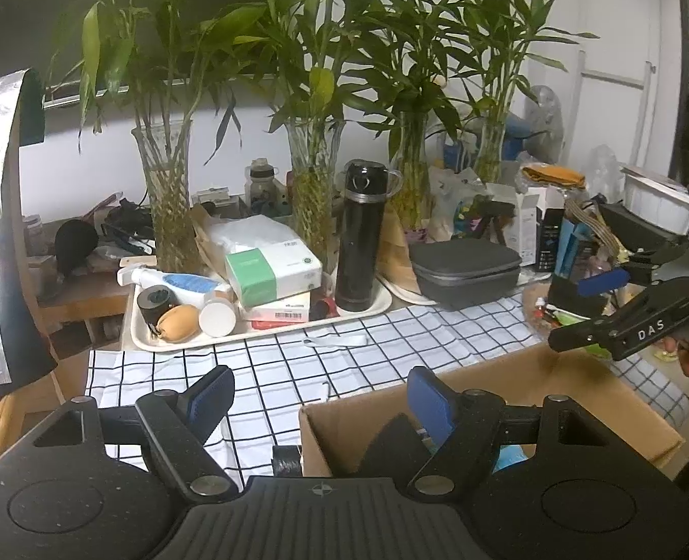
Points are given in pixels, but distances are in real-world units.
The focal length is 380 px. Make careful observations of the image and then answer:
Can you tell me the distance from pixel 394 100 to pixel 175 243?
47.8 cm

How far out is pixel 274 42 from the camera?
0.495 m

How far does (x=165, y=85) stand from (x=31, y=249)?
27.76 inches

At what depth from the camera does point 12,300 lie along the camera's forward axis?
1.416 ft

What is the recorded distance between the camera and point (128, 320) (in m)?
0.543

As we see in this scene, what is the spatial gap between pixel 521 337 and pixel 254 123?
3.032ft

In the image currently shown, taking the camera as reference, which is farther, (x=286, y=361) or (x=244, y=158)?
(x=244, y=158)

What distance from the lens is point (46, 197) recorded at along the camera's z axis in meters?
0.882

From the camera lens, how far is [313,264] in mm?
575

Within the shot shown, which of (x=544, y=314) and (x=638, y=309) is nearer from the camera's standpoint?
(x=638, y=309)

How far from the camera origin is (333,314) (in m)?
0.609

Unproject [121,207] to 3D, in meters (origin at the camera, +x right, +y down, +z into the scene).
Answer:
(-0.543, -0.180, 0.796)

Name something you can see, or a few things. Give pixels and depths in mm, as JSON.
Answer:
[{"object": "cardboard box", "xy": [575, 384], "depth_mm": 299}]

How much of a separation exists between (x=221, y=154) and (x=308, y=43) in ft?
2.031

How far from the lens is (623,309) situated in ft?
0.691

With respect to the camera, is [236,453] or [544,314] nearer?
[236,453]

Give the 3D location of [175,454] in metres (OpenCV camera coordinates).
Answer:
(-0.035, 0.036, 0.067)

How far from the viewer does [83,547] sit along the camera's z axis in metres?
0.035
